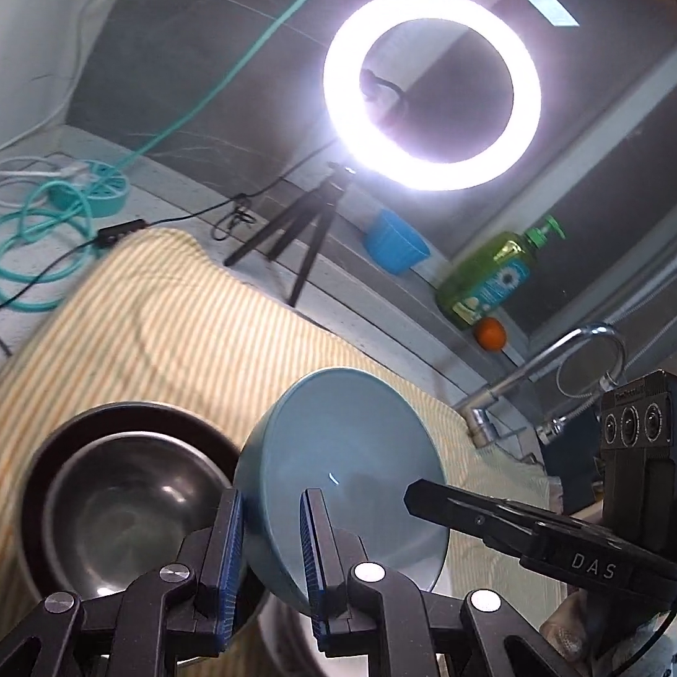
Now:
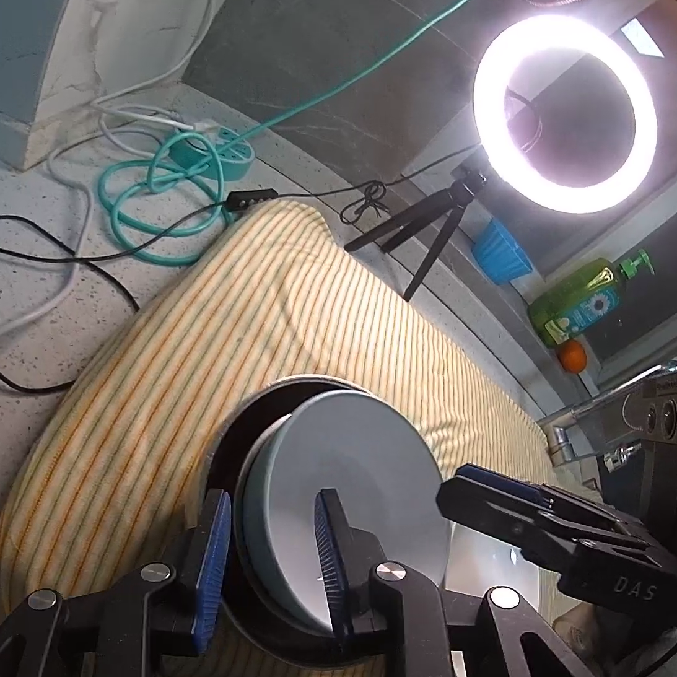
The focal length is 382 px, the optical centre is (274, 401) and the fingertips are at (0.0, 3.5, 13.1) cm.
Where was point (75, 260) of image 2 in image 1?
out of view
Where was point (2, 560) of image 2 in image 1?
out of view
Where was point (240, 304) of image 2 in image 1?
[95, 340]
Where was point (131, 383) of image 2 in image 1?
out of view
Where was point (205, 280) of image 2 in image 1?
[61, 322]
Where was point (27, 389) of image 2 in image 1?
out of view
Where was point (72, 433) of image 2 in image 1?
out of view
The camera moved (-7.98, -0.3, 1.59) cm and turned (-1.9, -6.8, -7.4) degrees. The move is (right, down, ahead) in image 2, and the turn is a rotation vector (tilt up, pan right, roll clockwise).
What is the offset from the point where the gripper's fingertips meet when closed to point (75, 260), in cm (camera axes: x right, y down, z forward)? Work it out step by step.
Same point in image 1: out of view, so can't triangulate
Estimated depth ≈ 25.3 cm
Right of the camera ≈ -15.4 cm
Down from the camera ≈ -11.0 cm
Offset = (right, down, depth) - fingertips = (-15.4, -11.0, 25.3) - (0.0, 3.5, 13.1) = (-15.4, -14.5, 12.2) cm
Between the fingers? no
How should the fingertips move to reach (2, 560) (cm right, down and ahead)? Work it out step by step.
Same point in image 1: out of view, so can't triangulate
Estimated depth ≈ 14.2 cm
Right of the camera ≈ -13.5 cm
Down from the camera ≈ 7.9 cm
Offset = (right, down, depth) - fingertips = (-13.5, 7.9, 14.2) - (0.0, 3.5, 13.1) = (-13.5, 4.4, 1.1) cm
Between the fingers? no
